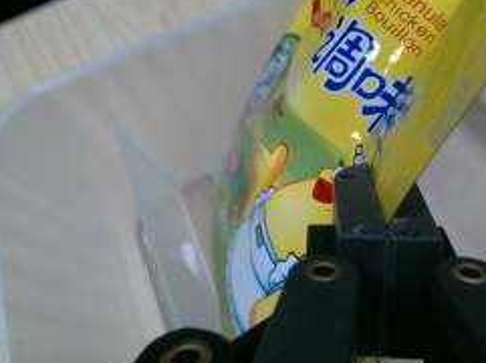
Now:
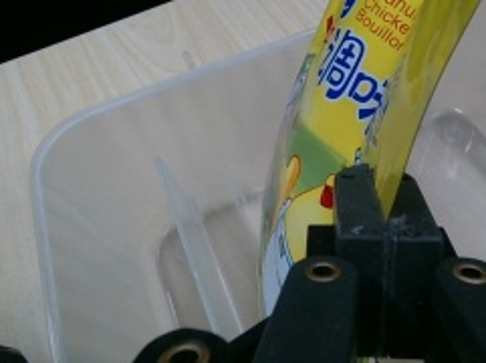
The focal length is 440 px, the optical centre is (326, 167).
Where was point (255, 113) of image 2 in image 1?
[223, 81]
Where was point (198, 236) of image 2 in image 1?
[179, 210]
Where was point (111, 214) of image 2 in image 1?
[80, 194]
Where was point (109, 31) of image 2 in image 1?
out of view
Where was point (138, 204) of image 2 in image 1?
[109, 181]
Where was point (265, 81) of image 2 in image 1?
[229, 46]
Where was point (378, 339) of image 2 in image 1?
on the gripper
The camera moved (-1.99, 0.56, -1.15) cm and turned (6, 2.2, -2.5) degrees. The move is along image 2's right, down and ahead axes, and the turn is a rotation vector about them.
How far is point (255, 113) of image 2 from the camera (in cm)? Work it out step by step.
Same point in image 1: (223, 81)
Lens distortion: small
Without the rotation = (223, 81) rotated by (-6, -2.2, 2.5) degrees = (210, 123)
Disparity in x = 210 - 255 = -45 px
Pixels from centre = 210 - 326 = -116 px
Depth = (focal length * move right - pixels from centre * move ahead) / disparity = (440 * (-1.99) - (-116) * (-1.15)) / (-45) = (-875.6 - 133.4) / (-45) = -1009 / (-45) = 22.4 cm
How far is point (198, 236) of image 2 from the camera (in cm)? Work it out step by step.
Same point in image 1: (179, 210)
Lens distortion: small
Without the rotation = (179, 210) rotated by (-6, -2.2, 2.5) degrees = (155, 251)
Disparity in x = 155 - 198 = -43 px
Pixels from centre = 155 - 326 = -171 px
Depth = (focal length * move right - pixels from centre * move ahead) / disparity = (440 * (-1.99) - (-171) * (-1.15)) / (-43) = (-875.6 - 196.65) / (-43) = -1072.25 / (-43) = 24.9 cm
